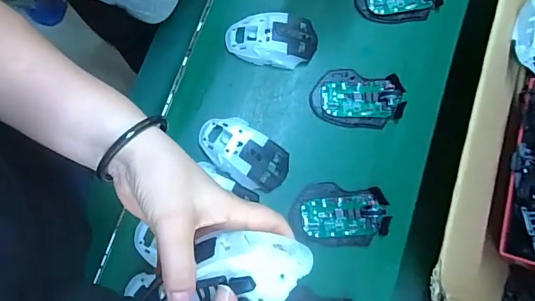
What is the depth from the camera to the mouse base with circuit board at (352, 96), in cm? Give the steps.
Opposite edges: (309, 94), (406, 105)
Real span across the line of sight ≈ 12.6 cm
Apparent span = √((406 − 309)² + (105 − 94)²) = 98 px
Focal length ≈ 410 px
Depth = focal length × real span / apparent span = 410 × 12.6 / 98 = 52.7 cm
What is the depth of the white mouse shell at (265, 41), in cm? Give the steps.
Opposite edges: (225, 32), (317, 46)
Real span across the line of sight ≈ 12.1 cm
Apparent span = √((317 − 225)² + (46 − 32)²) = 93 px
Depth = focal length × real span / apparent span = 410 × 12.1 / 93 = 53.3 cm
